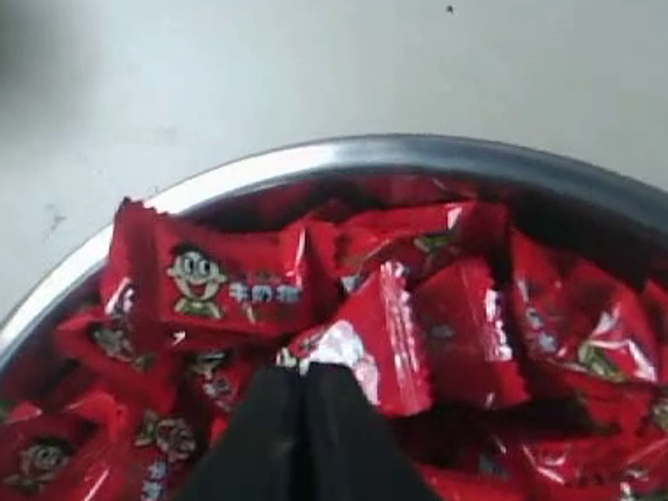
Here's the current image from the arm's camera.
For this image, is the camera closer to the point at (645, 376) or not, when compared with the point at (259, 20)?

yes

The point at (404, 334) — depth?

about 0.165 metres

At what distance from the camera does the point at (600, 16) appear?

about 0.200 metres

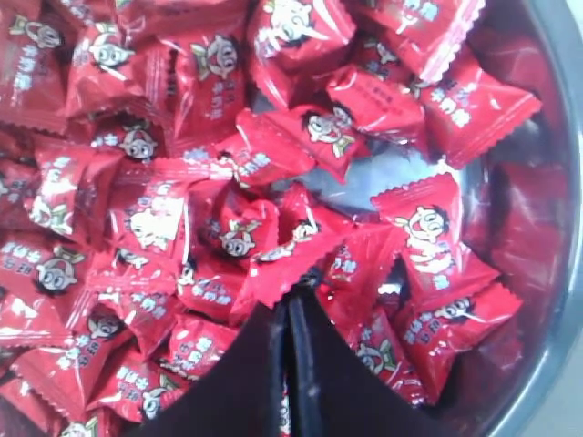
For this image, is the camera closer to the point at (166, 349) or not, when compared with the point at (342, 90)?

no

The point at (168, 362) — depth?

about 0.164 metres

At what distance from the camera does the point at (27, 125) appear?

about 0.140 metres

